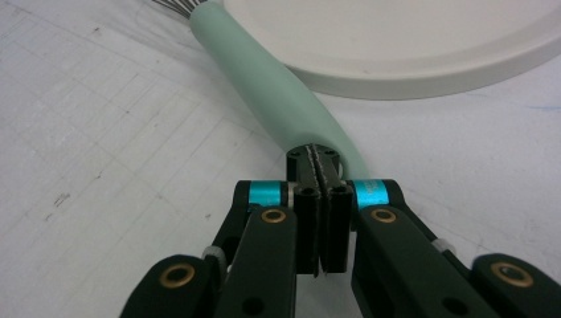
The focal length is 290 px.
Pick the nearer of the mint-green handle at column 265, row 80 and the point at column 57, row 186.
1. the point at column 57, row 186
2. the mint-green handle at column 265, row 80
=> 2.
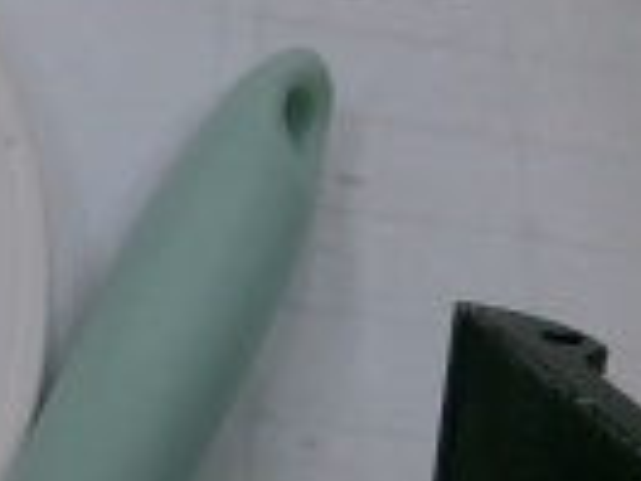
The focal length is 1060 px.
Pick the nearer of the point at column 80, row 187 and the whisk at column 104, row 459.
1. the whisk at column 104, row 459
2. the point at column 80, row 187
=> 1.
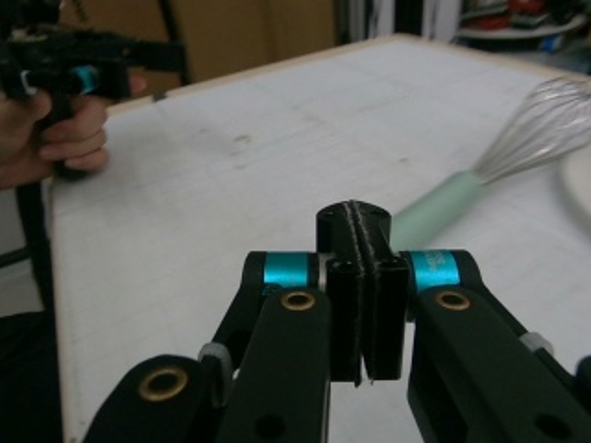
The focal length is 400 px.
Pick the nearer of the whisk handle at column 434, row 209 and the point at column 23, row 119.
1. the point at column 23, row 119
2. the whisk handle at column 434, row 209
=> 2.
